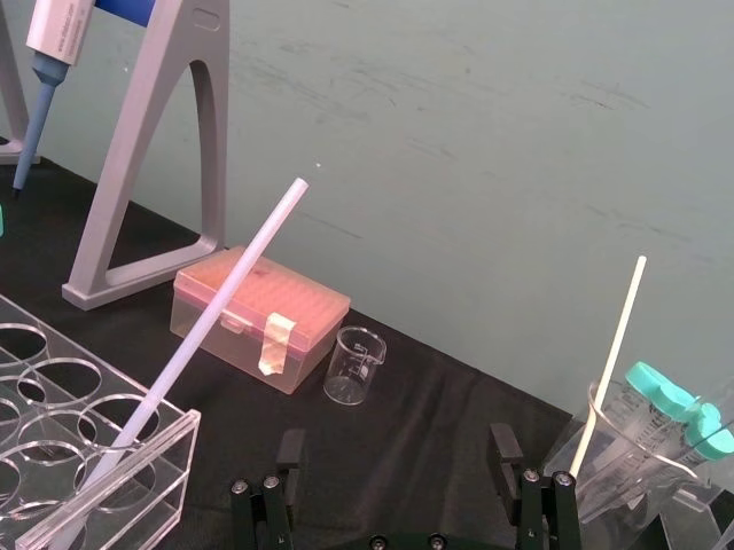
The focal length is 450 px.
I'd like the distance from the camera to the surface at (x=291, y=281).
38 centimetres
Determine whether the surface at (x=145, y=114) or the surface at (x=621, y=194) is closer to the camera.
The surface at (x=145, y=114)
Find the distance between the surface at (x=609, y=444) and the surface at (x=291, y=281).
26 centimetres
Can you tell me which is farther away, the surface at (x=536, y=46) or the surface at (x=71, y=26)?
The surface at (x=536, y=46)
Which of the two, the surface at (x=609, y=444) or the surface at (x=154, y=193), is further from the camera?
The surface at (x=154, y=193)
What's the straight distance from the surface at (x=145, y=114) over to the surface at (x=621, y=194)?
58 centimetres
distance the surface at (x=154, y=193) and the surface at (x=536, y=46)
71 centimetres
